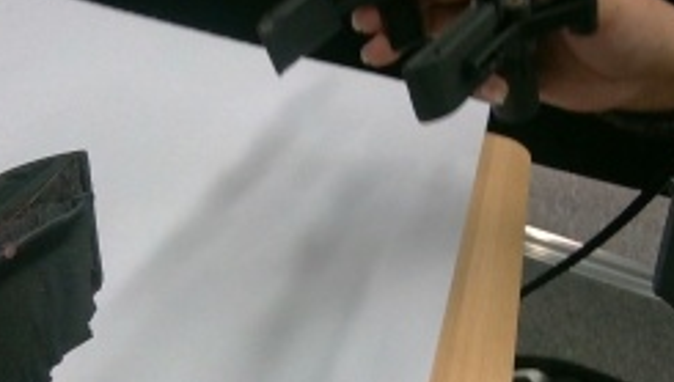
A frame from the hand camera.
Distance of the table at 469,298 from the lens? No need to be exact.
Around 37cm.
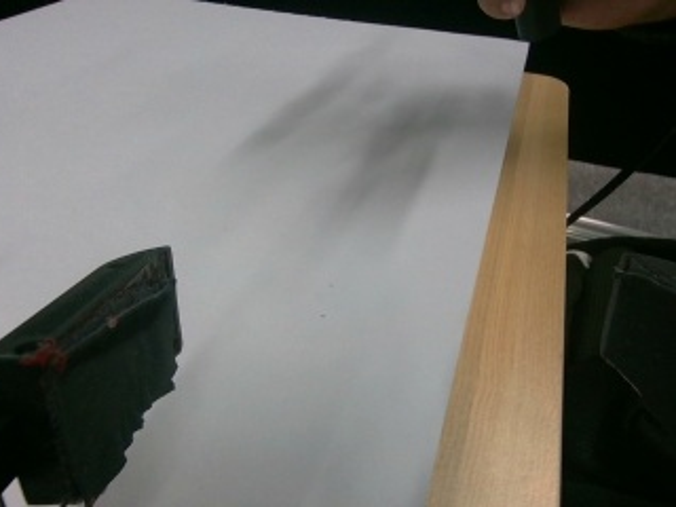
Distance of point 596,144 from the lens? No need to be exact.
Around 112cm.
